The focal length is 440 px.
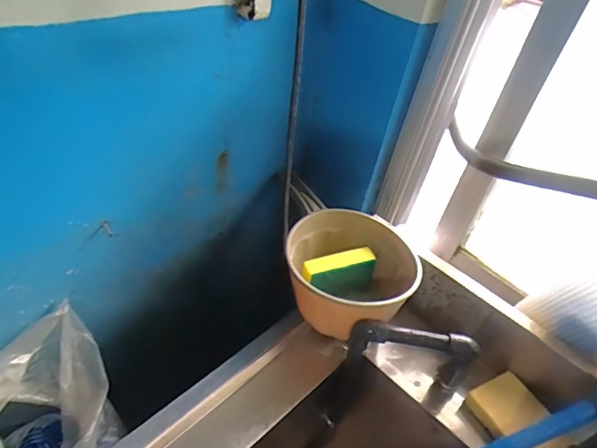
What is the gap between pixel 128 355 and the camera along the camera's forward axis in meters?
0.742

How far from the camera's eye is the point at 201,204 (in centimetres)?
62.7

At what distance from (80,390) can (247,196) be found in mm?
343

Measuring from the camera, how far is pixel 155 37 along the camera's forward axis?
1.380ft

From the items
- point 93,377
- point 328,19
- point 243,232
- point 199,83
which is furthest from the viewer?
point 243,232

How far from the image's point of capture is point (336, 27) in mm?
622

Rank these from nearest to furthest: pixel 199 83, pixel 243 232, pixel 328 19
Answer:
pixel 199 83 → pixel 328 19 → pixel 243 232

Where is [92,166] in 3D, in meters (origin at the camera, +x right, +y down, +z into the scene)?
(-0.215, -0.060, 0.464)

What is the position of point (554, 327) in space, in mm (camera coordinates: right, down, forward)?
(312, 126, 540)

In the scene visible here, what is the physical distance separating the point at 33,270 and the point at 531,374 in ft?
2.112

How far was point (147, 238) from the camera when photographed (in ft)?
1.924

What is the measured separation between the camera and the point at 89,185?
0.482 metres

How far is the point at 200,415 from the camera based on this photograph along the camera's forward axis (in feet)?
1.692

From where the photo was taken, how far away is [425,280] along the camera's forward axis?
2.020ft

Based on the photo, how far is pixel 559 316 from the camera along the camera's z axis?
534 millimetres

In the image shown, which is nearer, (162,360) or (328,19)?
(328,19)

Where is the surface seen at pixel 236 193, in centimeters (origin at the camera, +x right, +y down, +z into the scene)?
(-9.3, -4.6, 66.8)

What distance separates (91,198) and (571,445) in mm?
597

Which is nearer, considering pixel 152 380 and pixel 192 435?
pixel 192 435

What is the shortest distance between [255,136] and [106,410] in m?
0.411

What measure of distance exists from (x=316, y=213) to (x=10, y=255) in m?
0.374

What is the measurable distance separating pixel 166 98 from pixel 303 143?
0.996ft
